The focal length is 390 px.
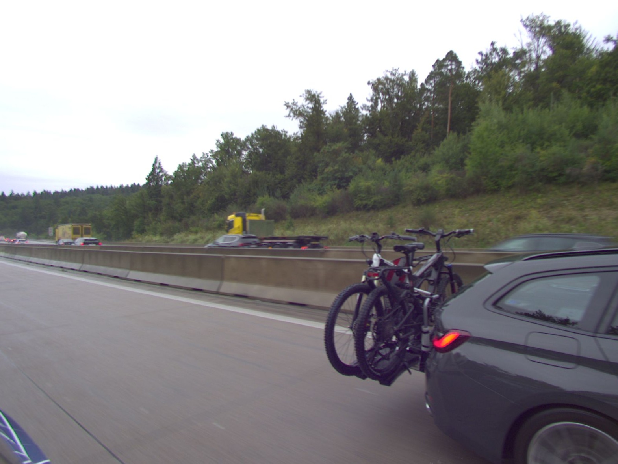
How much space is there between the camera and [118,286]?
44.0 feet

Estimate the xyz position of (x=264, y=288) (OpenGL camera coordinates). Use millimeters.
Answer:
(-1071, -1302, -9427)

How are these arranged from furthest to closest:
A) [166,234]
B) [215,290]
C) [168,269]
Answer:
[166,234] > [168,269] > [215,290]

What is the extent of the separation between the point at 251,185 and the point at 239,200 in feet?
12.2

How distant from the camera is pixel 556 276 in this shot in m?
2.11

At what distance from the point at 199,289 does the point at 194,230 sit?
5112 centimetres

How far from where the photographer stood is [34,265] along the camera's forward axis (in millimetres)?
25595

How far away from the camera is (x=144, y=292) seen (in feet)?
38.1

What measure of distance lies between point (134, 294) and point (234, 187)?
2757 inches

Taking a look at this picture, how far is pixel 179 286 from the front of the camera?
11930 millimetres

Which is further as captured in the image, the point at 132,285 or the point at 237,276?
the point at 132,285

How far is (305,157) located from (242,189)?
45.0ft

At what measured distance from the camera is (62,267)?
21.2 metres

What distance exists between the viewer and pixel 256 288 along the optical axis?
31.6 feet

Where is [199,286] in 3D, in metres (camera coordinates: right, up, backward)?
(-3.13, -1.48, -11.26)

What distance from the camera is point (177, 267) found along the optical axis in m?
12.3

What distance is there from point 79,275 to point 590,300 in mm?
20024

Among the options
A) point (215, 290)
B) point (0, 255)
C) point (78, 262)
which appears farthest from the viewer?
point (0, 255)

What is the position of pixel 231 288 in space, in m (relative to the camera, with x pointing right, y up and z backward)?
(-2.03, -1.42, -10.23)

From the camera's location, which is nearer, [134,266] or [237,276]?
[237,276]

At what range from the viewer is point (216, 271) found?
10835mm

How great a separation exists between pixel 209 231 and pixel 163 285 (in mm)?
48478
